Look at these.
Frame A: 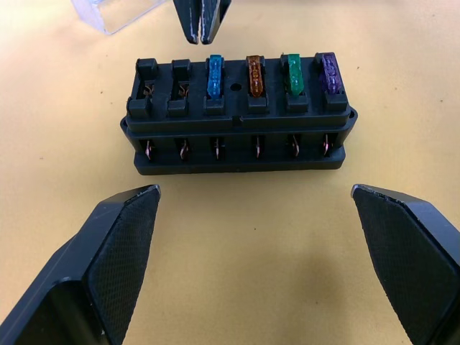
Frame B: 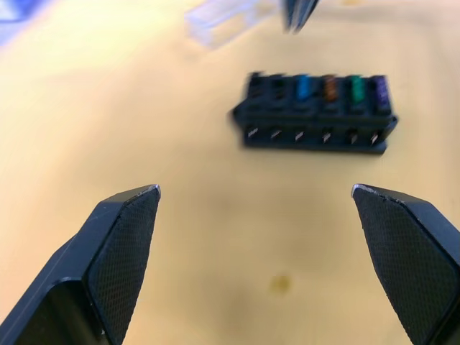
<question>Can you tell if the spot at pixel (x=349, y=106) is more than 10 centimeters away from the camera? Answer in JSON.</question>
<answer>{"value": true}</answer>
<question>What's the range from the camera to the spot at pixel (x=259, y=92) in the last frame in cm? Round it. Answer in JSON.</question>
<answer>{"value_cm": 18}</answer>
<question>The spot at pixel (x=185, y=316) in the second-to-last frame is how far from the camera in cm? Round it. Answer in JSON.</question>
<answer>{"value_cm": 10}</answer>
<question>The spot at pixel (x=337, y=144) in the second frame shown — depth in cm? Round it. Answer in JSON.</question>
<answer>{"value_cm": 18}</answer>
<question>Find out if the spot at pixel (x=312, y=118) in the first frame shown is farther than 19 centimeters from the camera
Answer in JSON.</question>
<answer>{"value": false}</answer>
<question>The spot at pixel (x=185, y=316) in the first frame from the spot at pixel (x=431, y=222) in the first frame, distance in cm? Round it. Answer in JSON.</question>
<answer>{"value_cm": 8}</answer>
